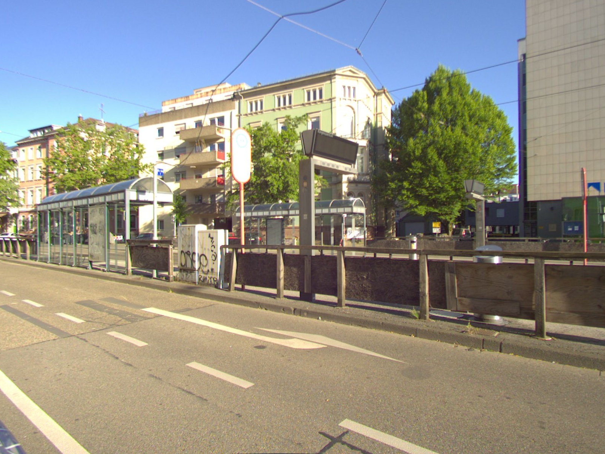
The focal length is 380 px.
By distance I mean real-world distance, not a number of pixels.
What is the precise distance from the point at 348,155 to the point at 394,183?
24.3m

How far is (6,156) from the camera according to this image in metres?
54.6

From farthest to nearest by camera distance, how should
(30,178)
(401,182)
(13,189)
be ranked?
(30,178) → (13,189) → (401,182)

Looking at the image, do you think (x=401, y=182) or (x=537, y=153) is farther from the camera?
(x=537, y=153)

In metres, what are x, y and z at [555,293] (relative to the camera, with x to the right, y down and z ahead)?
(3.02, 0.77, 4.70)

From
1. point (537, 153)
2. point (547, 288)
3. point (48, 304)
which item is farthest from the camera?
point (537, 153)

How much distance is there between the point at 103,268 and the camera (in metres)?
13.8

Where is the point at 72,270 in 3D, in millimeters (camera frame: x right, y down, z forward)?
(-8025, 1480, 12695)

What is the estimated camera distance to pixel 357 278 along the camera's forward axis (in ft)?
21.0

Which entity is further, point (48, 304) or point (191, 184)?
point (191, 184)

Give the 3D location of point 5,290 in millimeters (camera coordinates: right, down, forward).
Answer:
(-7595, 1585, 9238)

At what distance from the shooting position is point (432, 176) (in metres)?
28.9

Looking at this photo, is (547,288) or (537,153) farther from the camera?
(537,153)

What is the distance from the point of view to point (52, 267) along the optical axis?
1399cm

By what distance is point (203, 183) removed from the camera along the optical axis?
133 feet

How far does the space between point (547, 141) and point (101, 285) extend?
122ft

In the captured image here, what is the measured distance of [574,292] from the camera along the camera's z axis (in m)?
4.59

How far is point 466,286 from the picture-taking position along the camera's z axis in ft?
17.5

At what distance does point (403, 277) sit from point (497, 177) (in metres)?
30.9

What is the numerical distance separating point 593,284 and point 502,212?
69029 mm

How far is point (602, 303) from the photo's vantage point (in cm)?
444

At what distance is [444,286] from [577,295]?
1.50 metres

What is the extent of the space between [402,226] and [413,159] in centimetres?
2282
